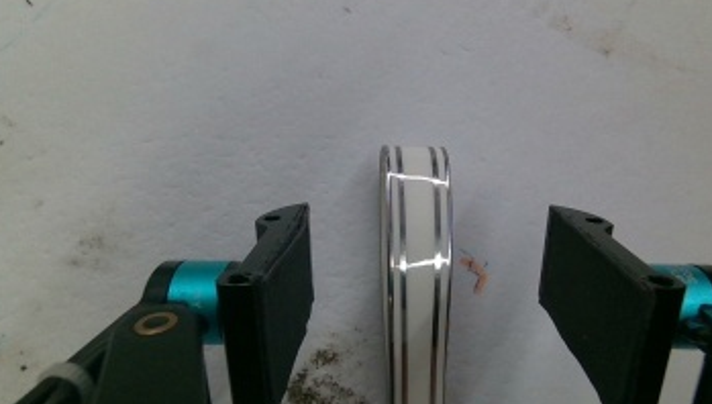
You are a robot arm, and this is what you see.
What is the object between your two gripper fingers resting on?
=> It is resting on a pale, smudged surface.
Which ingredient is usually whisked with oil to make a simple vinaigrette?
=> Vinegar
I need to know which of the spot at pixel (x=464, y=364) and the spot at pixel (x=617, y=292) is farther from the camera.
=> The spot at pixel (x=464, y=364).
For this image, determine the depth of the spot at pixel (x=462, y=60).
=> 14.5 centimeters.
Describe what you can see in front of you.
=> My two black gripper fingers, with teal parts, are open on either side of a long white object with shiny silver stripes. The pale surface behind it has dark, dirty smudges and a small reddish-brown mark.
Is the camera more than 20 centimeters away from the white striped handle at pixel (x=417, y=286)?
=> No.
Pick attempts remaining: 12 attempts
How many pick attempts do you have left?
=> I have 12 pick attempts left.
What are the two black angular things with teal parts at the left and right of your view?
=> My gripper's fingers
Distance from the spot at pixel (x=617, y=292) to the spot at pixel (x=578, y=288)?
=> 1.2 centimeters.
